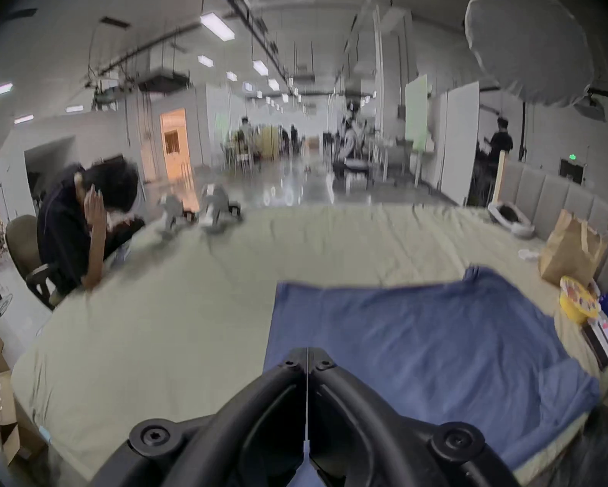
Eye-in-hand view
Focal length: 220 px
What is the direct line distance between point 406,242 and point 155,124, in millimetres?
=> 8058 millimetres
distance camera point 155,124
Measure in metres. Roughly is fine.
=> 5.40 metres
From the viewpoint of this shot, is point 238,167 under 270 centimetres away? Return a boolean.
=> false
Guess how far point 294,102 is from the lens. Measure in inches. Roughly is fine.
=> 233 inches
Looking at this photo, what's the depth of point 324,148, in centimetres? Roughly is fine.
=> 645 centimetres
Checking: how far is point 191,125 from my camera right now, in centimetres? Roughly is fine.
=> 567 centimetres
